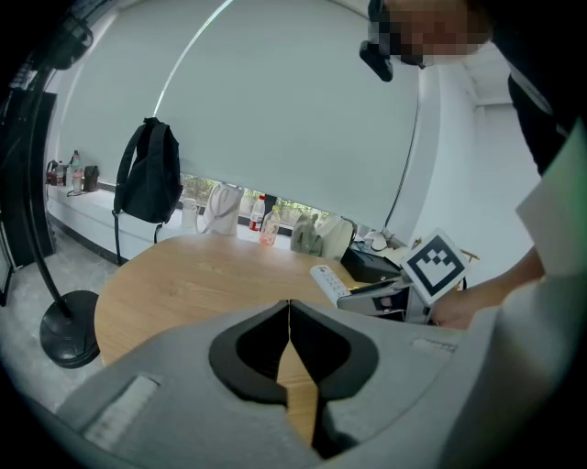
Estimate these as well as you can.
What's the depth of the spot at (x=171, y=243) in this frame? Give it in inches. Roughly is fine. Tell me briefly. It's about 13 inches away.
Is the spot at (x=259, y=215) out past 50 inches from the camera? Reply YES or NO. NO
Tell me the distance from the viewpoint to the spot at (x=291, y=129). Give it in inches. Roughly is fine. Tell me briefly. It's 26 inches away.
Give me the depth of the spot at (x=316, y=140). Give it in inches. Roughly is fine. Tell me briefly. Roughly 27 inches from the viewpoint.
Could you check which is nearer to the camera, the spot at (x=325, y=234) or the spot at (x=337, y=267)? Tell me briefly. The spot at (x=337, y=267), I think.
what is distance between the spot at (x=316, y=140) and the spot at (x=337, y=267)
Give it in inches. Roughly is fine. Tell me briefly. Roughly 27 inches in a straight line.
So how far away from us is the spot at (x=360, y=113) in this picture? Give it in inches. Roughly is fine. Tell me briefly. Close to 26 inches.
